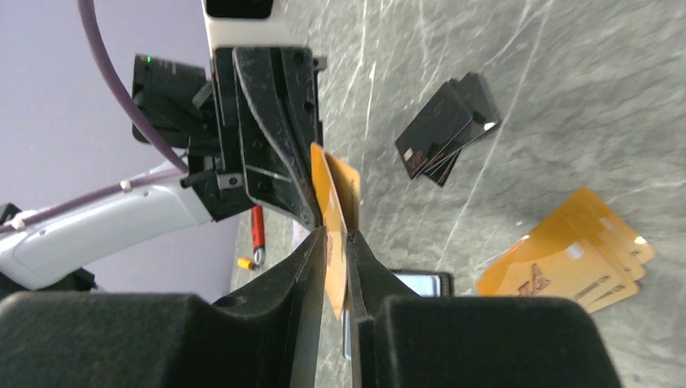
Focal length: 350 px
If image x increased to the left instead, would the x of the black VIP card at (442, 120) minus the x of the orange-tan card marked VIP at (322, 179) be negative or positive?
Negative
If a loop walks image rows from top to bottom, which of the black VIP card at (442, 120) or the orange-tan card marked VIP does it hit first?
The black VIP card
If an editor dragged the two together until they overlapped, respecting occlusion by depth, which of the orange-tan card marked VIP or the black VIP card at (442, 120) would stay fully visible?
The orange-tan card marked VIP
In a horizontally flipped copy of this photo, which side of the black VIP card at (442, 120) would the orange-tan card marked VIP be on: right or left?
Right
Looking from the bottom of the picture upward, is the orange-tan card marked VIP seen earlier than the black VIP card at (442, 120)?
Yes
